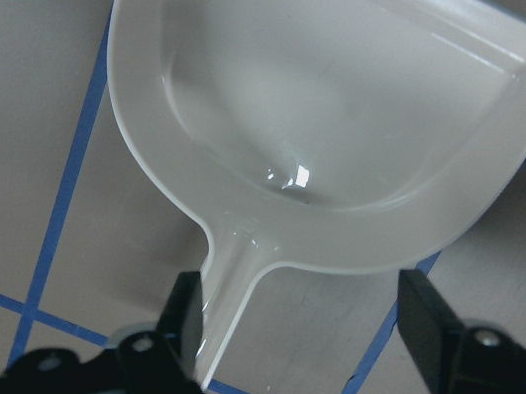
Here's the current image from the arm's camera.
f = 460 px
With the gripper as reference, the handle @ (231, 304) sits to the left.
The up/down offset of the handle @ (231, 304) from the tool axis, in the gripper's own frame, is 1.9 inches down.
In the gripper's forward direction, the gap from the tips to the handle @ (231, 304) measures 3.0 inches.
